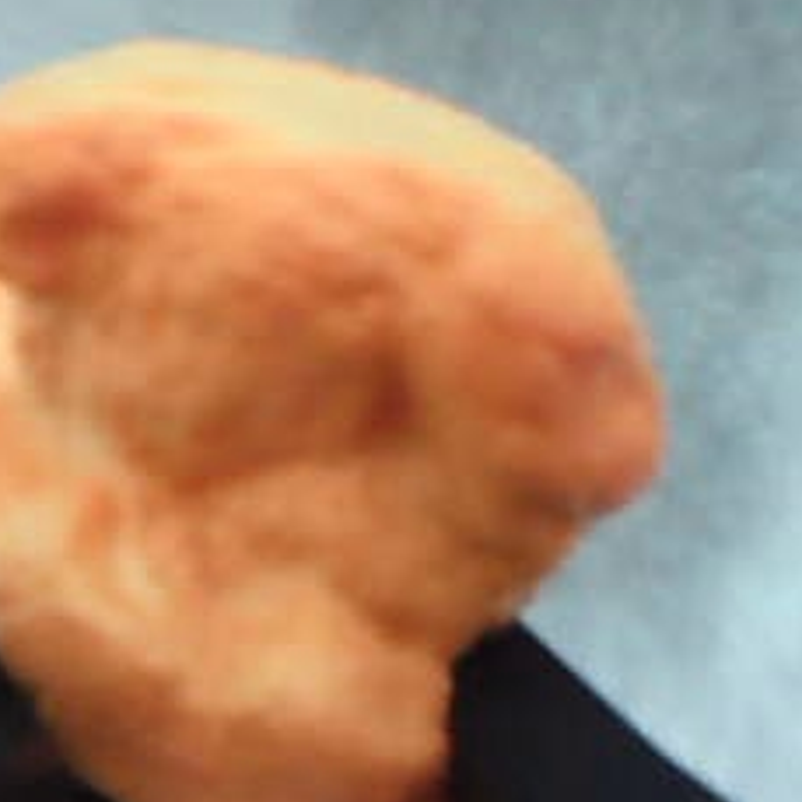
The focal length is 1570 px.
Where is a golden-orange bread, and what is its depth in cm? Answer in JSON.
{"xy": [267, 344], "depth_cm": 8.3}
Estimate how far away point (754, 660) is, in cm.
17.1
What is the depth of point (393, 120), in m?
0.097
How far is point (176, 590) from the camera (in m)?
0.082
